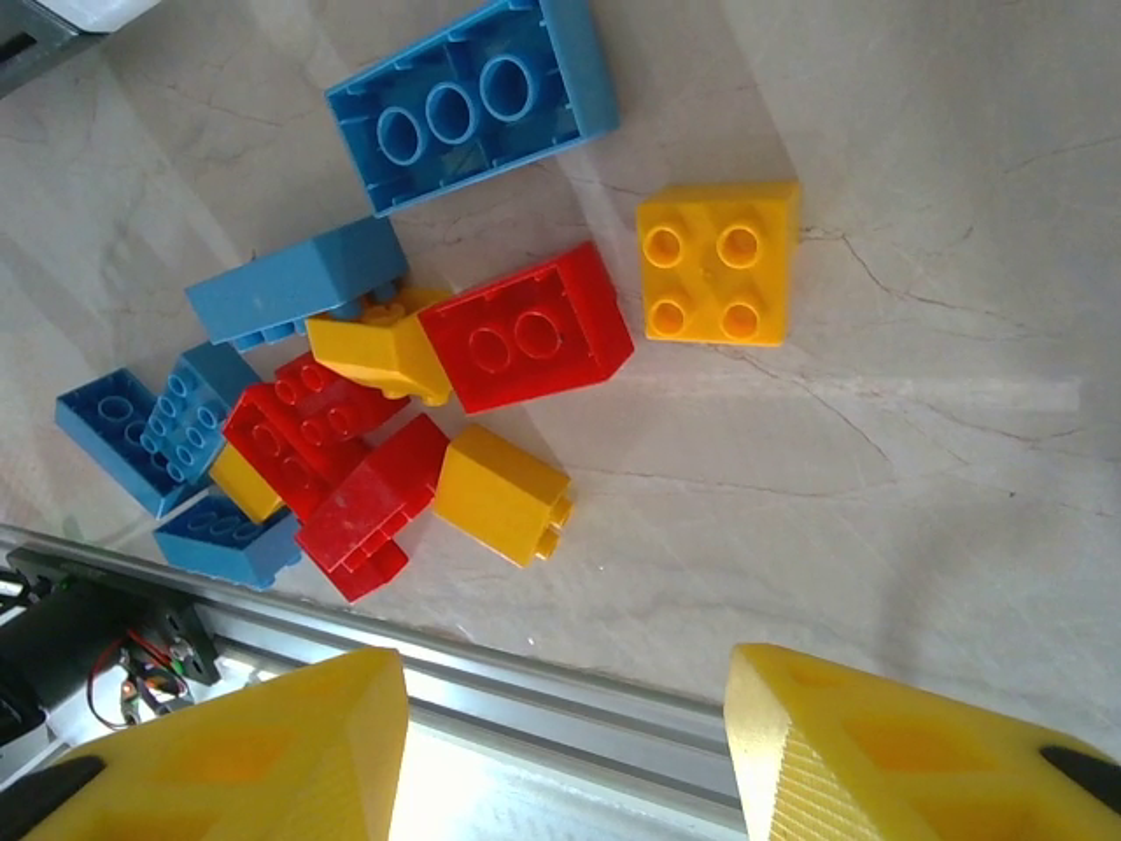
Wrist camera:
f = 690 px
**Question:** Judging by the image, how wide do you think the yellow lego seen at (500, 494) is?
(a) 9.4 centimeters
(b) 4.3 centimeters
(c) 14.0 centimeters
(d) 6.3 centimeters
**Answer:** b

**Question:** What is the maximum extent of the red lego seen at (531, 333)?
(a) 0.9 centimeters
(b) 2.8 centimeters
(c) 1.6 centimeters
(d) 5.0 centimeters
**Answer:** d

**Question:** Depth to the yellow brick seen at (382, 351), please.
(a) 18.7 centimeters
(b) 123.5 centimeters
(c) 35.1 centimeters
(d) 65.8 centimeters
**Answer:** a

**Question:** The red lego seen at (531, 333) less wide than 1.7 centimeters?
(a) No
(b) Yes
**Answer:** a

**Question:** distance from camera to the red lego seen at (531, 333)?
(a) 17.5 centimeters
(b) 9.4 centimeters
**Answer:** a

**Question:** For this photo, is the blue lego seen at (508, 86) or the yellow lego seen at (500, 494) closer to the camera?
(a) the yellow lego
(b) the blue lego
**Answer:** b

